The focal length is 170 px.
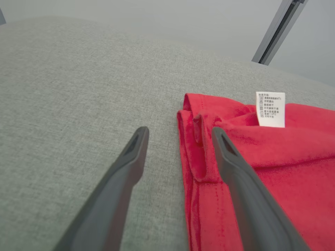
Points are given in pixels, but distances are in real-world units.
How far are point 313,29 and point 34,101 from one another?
2.438ft

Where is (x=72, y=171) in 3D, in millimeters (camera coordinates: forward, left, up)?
(123, 63, -31)

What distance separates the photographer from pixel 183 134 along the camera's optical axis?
0.146 meters

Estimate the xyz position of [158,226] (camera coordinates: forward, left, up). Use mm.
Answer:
(107, 5, -61)

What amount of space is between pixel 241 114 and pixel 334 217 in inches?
4.39

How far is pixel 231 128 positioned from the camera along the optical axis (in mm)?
129

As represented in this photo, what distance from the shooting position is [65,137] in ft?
0.457

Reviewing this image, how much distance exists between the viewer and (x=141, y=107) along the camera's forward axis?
0.561 ft

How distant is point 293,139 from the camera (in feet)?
0.447

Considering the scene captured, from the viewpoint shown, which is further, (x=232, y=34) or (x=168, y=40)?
(x=232, y=34)

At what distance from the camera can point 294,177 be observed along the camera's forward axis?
135mm

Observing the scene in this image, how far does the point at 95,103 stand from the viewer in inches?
6.60

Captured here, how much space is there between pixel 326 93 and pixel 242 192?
1.058 feet

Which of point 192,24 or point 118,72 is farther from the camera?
point 192,24

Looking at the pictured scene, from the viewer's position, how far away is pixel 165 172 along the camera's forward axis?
12.9 centimetres

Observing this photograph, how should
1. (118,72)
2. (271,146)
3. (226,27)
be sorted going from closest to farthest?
(271,146), (118,72), (226,27)

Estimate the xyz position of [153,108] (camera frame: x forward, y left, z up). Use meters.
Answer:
(0.172, 0.013, 0.017)

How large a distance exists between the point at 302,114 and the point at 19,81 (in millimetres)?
305

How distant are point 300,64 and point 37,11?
0.983m

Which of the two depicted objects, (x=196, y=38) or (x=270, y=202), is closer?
(x=270, y=202)

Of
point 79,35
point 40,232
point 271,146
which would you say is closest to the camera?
point 40,232

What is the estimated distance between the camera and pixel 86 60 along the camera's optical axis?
221 millimetres

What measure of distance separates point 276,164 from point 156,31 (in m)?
0.603
